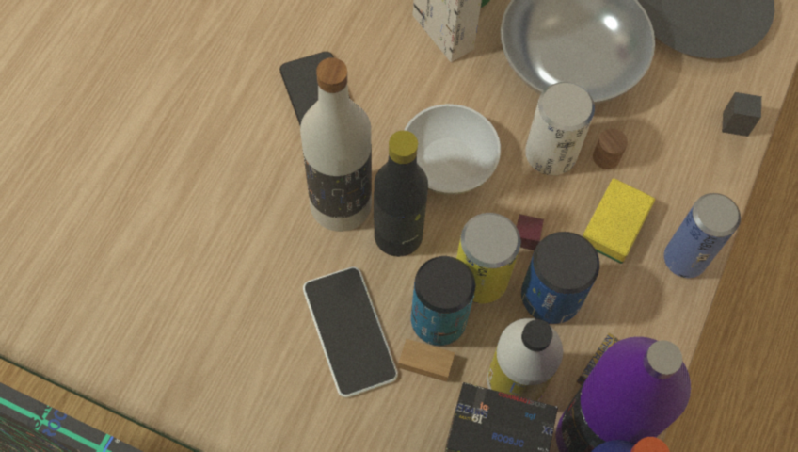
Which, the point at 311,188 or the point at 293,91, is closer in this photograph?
the point at 311,188

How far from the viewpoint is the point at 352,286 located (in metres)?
1.236

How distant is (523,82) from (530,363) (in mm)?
406

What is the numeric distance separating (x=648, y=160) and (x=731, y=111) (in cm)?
11.8

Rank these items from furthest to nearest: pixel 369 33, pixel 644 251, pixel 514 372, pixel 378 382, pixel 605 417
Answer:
pixel 369 33
pixel 644 251
pixel 378 382
pixel 514 372
pixel 605 417

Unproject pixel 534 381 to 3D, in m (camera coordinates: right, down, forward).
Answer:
(0.141, 0.161, 1.084)

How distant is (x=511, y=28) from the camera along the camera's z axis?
4.480 ft

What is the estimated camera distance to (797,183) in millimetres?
2309

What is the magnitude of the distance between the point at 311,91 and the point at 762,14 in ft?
2.012

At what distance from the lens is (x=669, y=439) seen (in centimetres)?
207.0

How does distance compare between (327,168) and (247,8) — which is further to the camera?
(247,8)

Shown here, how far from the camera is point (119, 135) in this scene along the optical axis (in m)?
1.321

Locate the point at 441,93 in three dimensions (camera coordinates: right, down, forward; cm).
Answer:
(5.6, -17.2, 135.7)

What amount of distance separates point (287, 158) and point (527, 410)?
474 millimetres

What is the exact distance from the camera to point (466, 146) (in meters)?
1.321

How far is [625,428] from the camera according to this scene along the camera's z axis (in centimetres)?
96.2

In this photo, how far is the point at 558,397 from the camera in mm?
1196

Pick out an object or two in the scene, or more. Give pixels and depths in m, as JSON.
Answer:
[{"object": "can", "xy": [702, 234], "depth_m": 1.149}]
